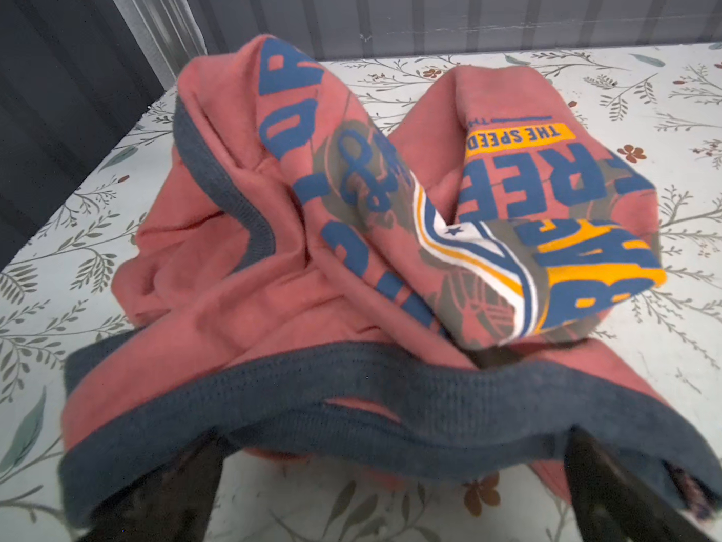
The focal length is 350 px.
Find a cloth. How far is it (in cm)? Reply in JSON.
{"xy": [366, 290], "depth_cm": 10.2}
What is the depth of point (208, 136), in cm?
13.0
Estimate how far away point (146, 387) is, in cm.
9.9
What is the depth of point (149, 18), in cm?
35.1
